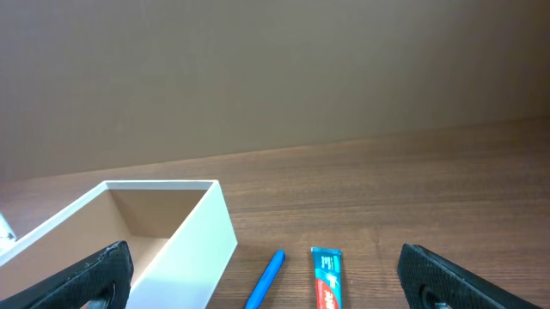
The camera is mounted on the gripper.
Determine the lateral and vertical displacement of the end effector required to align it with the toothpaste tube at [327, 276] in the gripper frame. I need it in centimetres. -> right: 5.6, then down: 16.4
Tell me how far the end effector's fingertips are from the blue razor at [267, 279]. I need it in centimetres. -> 22.7
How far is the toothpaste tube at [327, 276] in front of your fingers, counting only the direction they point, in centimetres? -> 13.7
